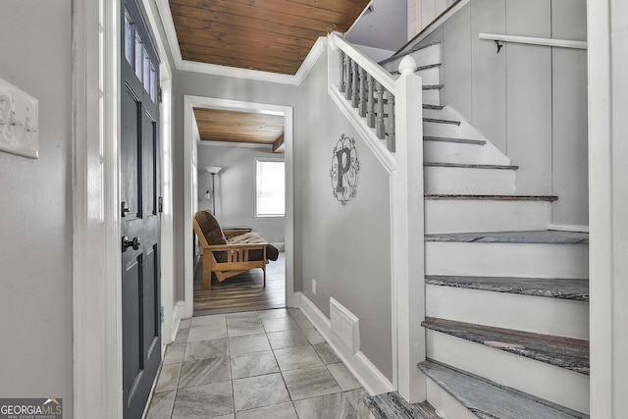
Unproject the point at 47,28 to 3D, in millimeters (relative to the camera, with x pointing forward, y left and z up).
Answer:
(656, 600, 407)

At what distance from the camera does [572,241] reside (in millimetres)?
1276

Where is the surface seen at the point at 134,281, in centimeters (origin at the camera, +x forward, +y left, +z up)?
(145, 89, -36)

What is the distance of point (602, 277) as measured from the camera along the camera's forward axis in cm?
77

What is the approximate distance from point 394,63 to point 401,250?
2.06m

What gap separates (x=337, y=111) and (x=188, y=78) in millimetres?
1718

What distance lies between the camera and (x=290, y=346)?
92.2 inches

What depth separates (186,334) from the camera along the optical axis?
257 centimetres

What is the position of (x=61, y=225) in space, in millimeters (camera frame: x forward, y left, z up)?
(704, 610, -38)

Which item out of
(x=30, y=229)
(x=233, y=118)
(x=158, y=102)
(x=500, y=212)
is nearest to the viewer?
(x=30, y=229)

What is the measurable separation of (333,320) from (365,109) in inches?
62.6

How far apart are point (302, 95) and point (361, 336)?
2533 mm

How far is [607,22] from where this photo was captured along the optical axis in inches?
29.8

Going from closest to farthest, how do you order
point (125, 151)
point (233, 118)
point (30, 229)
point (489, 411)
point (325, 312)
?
point (30, 229)
point (489, 411)
point (125, 151)
point (325, 312)
point (233, 118)

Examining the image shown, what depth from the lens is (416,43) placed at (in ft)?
9.62

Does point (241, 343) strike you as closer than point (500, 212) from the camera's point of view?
No

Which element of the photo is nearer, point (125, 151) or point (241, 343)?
point (125, 151)

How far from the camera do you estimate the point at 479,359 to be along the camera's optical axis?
123cm

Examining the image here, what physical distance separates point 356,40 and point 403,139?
324 cm

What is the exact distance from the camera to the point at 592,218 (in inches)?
31.4

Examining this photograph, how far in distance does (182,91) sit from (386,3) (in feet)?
9.00

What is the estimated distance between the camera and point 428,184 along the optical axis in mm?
1668

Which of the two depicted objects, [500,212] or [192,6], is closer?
[500,212]
